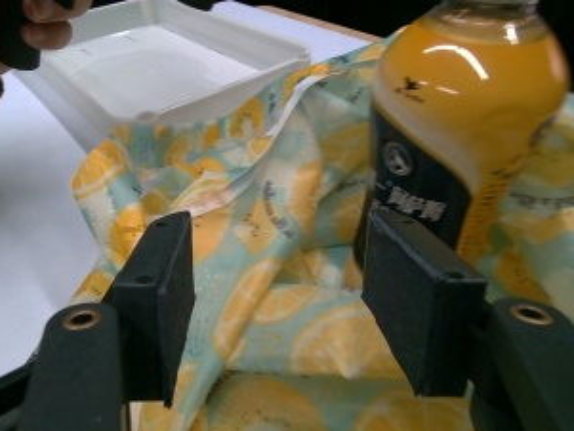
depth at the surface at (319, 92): 214 millimetres
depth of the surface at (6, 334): 205 millimetres
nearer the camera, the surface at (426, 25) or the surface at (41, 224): The surface at (426, 25)
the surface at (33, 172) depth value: 312 millimetres
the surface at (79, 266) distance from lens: 241 millimetres
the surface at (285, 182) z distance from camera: 197 millimetres
